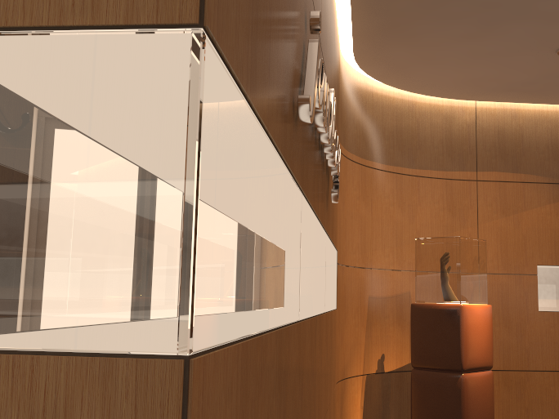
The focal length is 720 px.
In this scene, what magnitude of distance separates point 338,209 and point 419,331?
1143mm

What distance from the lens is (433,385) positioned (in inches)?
211

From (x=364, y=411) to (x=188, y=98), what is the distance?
5.13m

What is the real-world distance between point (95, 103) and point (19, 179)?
133mm

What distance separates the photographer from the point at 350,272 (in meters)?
5.57

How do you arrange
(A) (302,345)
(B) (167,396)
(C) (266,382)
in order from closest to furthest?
(B) (167,396)
(C) (266,382)
(A) (302,345)

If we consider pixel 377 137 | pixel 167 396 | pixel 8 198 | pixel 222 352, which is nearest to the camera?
pixel 167 396

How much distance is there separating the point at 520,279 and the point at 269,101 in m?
5.44

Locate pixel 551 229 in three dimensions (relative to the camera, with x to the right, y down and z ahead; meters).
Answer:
(2.45, 0.18, 6.48)

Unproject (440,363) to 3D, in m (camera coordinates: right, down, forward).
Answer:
(1.18, 1.13, 5.34)

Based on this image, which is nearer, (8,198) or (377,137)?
(8,198)

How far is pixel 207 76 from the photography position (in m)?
0.93

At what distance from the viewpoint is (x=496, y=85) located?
19.6 feet

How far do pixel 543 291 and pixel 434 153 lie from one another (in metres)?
1.55

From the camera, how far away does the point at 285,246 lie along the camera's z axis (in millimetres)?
1857

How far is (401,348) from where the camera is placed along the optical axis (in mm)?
6065

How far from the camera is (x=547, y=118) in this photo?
21.7 ft

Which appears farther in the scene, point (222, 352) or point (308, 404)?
point (308, 404)

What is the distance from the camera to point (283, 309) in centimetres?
184

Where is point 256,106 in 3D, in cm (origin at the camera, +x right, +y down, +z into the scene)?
(-4, -19, 131)

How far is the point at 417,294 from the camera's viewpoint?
5.58 m

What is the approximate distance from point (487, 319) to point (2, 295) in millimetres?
5048

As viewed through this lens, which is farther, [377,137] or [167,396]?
[377,137]
